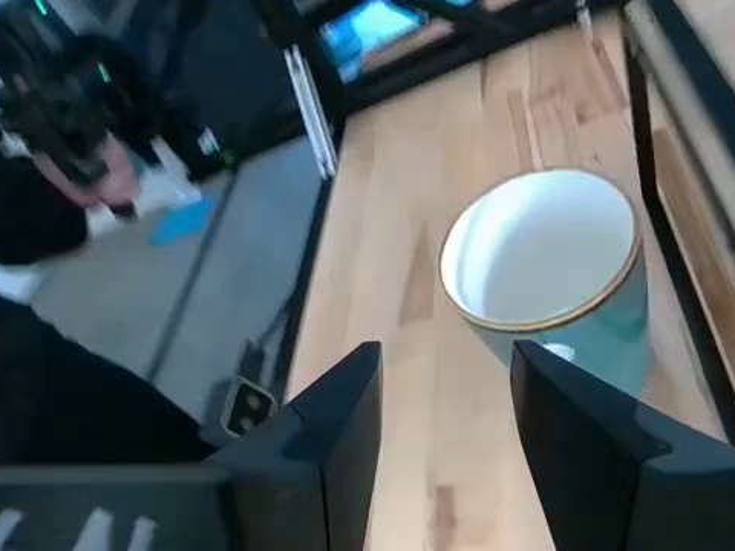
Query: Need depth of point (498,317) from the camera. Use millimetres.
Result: 214 mm.
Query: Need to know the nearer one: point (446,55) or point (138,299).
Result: Point (446,55).
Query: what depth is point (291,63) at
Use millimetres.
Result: 608 mm.
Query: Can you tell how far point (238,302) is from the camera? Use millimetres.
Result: 2076 mm.
